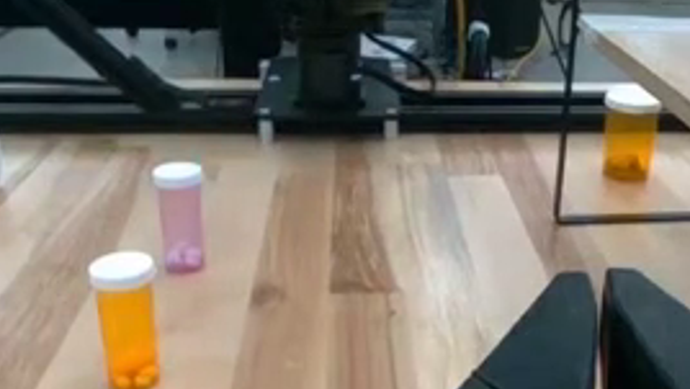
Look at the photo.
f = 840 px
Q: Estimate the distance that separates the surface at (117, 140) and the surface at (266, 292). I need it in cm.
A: 30.2 centimetres
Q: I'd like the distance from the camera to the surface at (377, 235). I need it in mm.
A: 566 millimetres
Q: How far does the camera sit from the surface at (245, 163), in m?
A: 0.692 metres
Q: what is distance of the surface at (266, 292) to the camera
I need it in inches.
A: 19.6 inches
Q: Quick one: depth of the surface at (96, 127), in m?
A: 0.759 metres
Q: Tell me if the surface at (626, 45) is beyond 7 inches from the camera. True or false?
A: true
